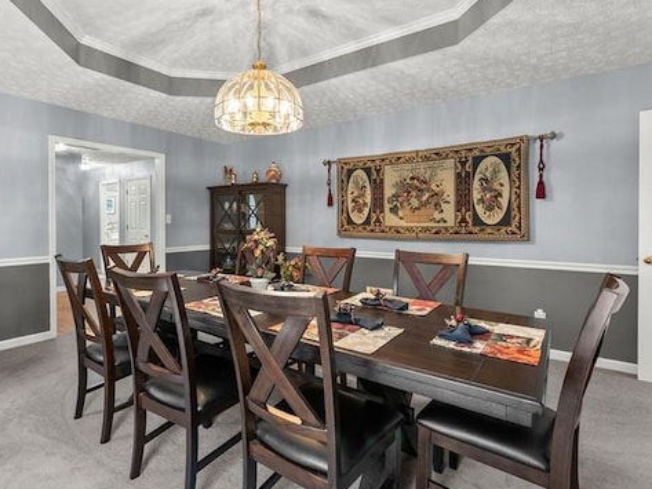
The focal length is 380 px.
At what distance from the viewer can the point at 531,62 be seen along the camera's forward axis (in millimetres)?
2987

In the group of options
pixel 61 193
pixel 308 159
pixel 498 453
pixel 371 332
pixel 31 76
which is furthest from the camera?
pixel 61 193

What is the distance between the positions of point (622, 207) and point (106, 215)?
7172 millimetres

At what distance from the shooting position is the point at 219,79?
3572 millimetres

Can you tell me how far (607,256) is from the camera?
3.31 meters

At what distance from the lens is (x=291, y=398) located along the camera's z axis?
1.29m

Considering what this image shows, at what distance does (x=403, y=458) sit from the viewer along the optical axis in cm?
202

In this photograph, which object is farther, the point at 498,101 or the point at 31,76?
the point at 498,101

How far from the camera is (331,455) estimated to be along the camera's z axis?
1.25m

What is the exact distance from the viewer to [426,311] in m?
2.07

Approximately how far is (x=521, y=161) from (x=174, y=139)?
3.97 m

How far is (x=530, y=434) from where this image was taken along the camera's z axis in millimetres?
1441

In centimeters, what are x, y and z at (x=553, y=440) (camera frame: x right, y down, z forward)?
(71, 62, 131)

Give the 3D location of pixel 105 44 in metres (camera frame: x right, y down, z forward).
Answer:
(-1.79, -1.62, 2.87)

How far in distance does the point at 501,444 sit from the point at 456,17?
256cm

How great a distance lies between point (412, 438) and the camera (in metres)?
1.98

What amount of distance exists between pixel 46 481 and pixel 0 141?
10.1 feet

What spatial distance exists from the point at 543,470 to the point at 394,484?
58 cm

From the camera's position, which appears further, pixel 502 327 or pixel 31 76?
pixel 31 76

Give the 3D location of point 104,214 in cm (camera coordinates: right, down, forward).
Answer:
(-409, -56, 664)

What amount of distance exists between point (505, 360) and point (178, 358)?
145 centimetres

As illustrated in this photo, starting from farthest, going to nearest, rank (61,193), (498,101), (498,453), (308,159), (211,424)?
(61,193), (308,159), (498,101), (211,424), (498,453)

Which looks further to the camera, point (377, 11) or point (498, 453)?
point (377, 11)
